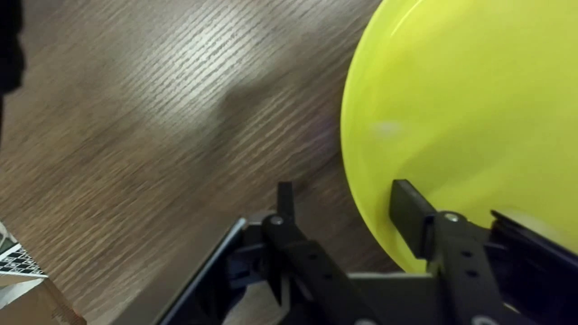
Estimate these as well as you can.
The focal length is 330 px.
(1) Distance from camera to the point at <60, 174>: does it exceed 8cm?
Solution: Yep
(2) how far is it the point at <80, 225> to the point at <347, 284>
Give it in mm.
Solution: 175mm
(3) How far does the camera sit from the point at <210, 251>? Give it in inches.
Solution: 4.0in
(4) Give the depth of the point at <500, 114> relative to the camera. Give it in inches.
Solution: 6.4in
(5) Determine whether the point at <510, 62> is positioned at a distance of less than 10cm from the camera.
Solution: Nope
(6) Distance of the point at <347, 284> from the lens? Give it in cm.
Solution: 8.1cm
